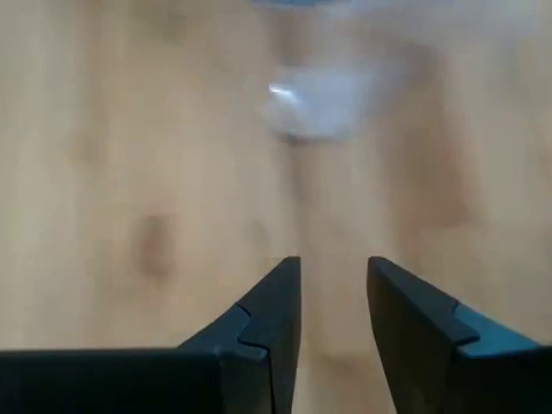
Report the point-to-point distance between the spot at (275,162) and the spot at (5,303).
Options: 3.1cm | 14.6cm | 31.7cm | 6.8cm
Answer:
14.6cm
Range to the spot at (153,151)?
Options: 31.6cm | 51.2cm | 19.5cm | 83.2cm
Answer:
19.5cm
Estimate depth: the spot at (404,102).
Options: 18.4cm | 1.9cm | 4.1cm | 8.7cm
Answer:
18.4cm
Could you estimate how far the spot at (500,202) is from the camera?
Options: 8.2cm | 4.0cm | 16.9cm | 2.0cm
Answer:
16.9cm
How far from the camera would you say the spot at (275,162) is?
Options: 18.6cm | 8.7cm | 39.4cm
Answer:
18.6cm
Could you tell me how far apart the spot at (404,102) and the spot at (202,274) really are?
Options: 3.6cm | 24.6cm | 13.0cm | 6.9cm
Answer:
13.0cm
